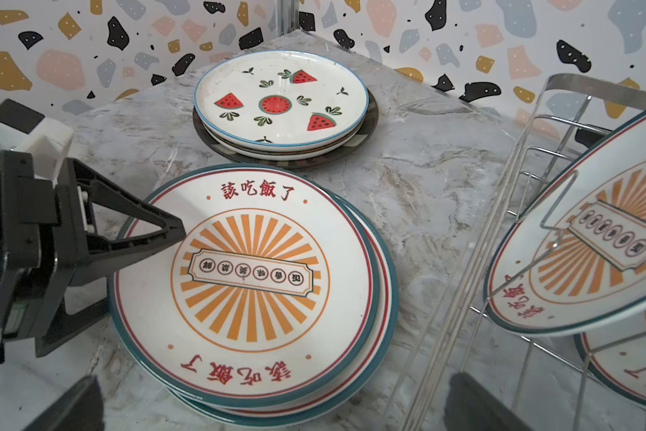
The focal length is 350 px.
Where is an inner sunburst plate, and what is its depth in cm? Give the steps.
Position in the image: (243, 313)
Edge pixels: (203, 401), (294, 175)
Span in pixels = √((294 - 203)² + (401 - 175)²) = 244 px
Physical span ≈ 18.9 cm
Depth = focal length × physical span / span in pixels = 350 × 18.9 / 244 = 27.1 cm
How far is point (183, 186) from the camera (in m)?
0.317
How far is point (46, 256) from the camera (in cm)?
16.8
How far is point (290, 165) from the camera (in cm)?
36.0
